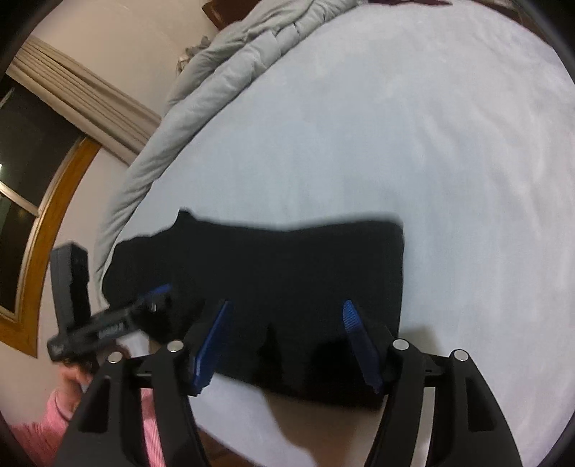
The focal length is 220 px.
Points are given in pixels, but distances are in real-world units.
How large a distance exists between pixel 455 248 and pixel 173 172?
27.39 inches

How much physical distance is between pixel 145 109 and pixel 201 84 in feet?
2.389

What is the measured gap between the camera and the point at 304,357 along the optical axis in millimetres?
154

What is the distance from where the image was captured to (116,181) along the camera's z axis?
105.7 cm

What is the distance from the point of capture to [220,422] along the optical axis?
191mm

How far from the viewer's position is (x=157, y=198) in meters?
0.564

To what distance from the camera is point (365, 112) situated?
26.7cm

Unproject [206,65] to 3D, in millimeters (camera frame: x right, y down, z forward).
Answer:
(-368, -803, 694)

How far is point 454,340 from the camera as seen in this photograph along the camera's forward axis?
4.51 inches

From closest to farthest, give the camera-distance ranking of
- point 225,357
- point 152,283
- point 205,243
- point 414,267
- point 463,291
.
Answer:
1. point 463,291
2. point 414,267
3. point 225,357
4. point 205,243
5. point 152,283

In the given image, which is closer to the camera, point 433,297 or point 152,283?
point 433,297

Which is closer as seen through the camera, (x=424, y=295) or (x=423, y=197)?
(x=424, y=295)

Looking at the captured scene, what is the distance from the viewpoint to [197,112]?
23.31 inches

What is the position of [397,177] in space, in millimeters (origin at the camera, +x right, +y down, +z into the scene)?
(112, -69, 200)

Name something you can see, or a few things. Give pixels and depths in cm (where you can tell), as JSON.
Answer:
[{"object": "curtained window", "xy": [43, 144]}, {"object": "grey duvet", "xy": [223, 72], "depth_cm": 57.3}]

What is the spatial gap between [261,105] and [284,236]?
442 millimetres

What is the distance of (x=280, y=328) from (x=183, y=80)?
1.113m

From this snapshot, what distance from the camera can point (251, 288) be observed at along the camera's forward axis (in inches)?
8.11
